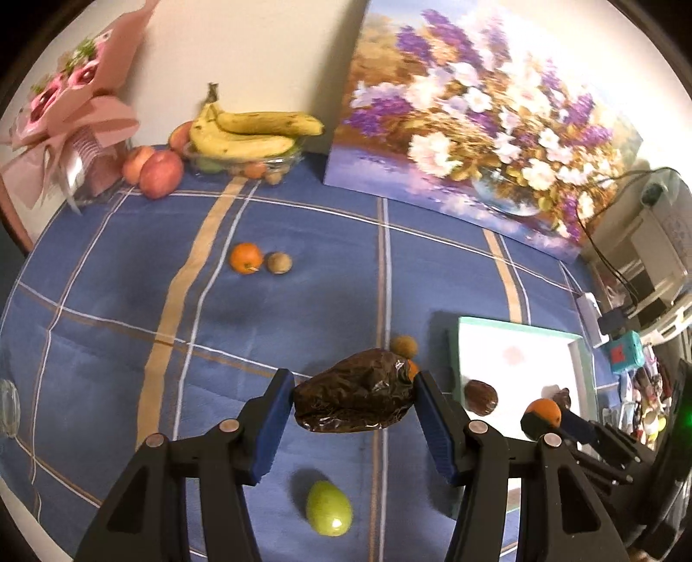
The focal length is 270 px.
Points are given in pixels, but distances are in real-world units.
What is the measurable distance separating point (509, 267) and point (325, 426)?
0.42m

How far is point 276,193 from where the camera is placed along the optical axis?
1.159 feet

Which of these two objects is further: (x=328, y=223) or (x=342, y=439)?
(x=328, y=223)

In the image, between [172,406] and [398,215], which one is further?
[398,215]

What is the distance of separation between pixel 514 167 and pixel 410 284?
281mm

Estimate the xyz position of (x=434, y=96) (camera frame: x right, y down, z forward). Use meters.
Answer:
(0.117, -0.288, 0.270)

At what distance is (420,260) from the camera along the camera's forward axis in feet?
1.13

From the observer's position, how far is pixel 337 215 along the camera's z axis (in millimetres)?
352

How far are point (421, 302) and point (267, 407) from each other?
258 millimetres

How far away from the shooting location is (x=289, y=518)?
0.17 m

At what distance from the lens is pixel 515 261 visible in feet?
1.33

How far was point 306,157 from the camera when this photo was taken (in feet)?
1.38

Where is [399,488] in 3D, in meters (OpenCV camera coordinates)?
(0.047, 0.177, 0.207)

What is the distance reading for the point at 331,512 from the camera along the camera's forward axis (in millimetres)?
162

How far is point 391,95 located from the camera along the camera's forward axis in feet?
0.91

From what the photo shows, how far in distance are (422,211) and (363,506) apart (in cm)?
41.4

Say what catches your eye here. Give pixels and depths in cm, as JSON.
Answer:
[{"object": "wrinkled dark fruit", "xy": [355, 399], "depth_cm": 10.2}, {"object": "green fruit", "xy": [328, 508], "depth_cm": 16.4}]

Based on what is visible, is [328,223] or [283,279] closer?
[283,279]
